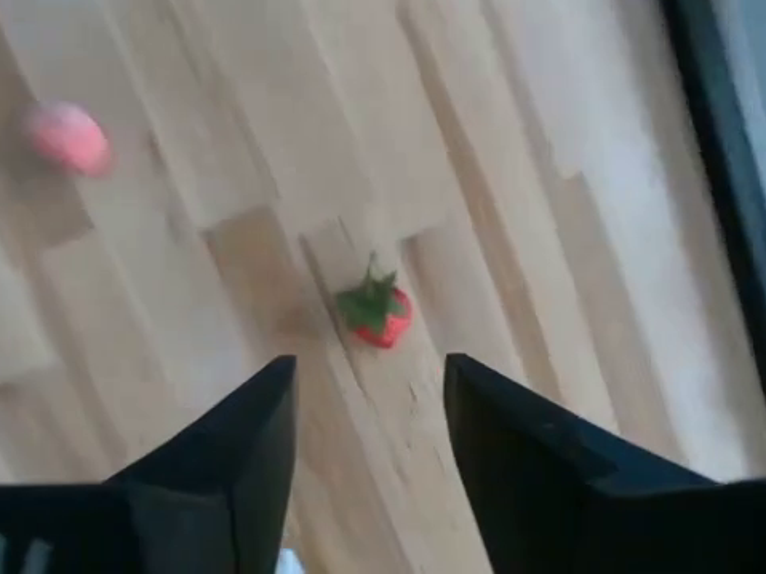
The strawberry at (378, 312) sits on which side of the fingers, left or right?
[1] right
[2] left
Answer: [1] right
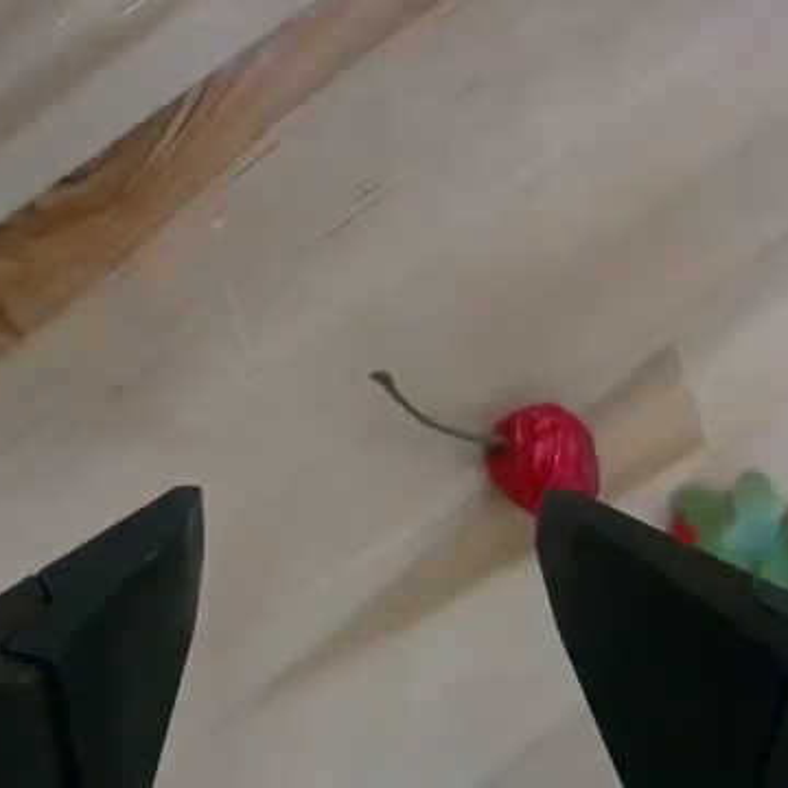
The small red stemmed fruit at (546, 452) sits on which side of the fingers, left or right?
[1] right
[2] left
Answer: [1] right
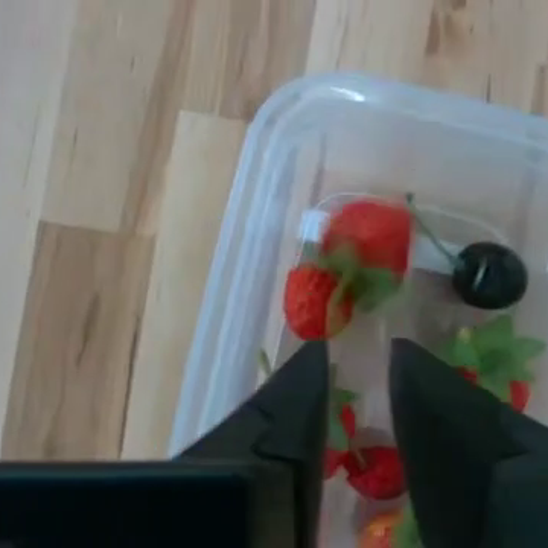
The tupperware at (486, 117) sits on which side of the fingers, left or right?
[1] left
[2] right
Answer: [2] right
